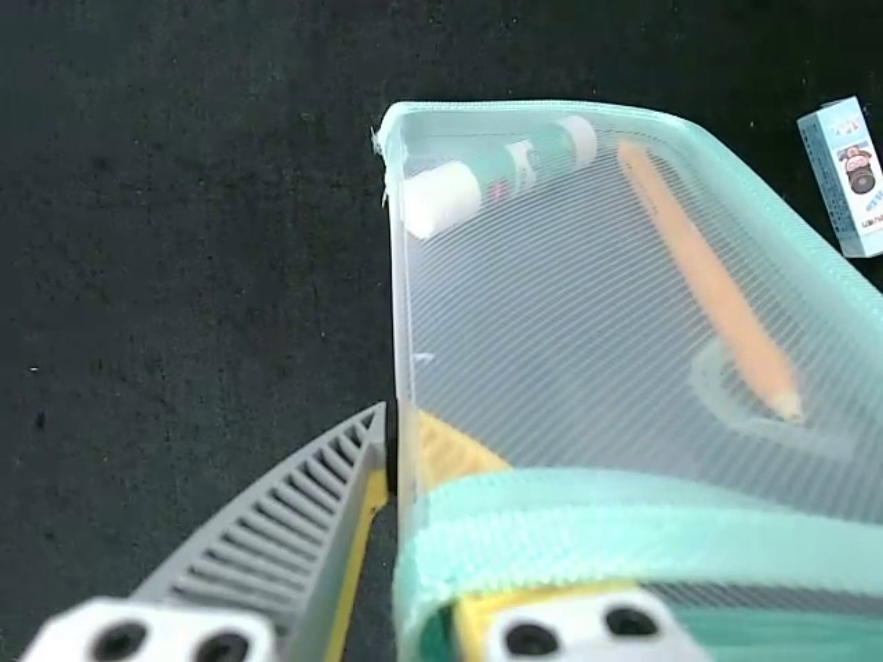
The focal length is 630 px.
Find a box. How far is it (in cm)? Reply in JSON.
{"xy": [845, 178], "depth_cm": 24.1}
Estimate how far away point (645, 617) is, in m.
0.07
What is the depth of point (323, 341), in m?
0.28
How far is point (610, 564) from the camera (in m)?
0.08
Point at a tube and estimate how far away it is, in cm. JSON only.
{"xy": [490, 178], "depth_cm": 24.8}
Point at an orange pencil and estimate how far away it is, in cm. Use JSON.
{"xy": [704, 283], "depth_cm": 21.0}
